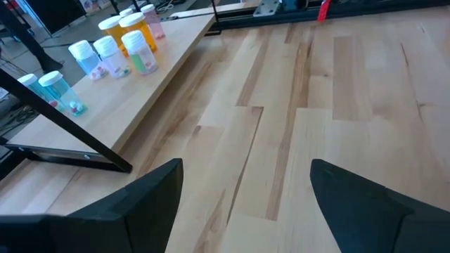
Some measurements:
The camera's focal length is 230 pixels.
- How far left or right should I steer the arm to line up with the white cap seen at column 52, row 77?
Options: left 24.0 centimetres | right 24.0 centimetres
- left 24.0 centimetres
- Measured only along the gripper's pointing direction, how far away from the fingertips is the white cap seen at column 52, row 77?
Options: 33.2 centimetres | 20.4 centimetres
- 20.4 centimetres
- Find the gripper-frame vertical offset from the pointing axis to the white cap seen at column 52, row 77. (in cm)
- Up 1.7 centimetres
